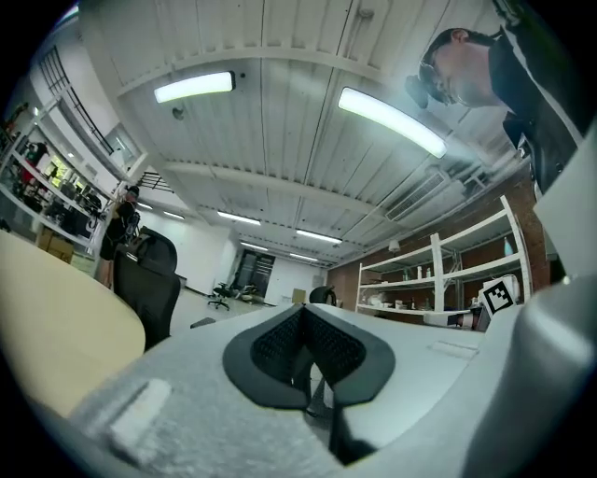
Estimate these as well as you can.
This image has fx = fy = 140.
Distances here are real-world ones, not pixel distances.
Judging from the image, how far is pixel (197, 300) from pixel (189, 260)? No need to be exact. 165 centimetres
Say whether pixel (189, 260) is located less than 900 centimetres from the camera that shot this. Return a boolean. true
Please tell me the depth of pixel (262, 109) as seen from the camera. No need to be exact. 134 centimetres
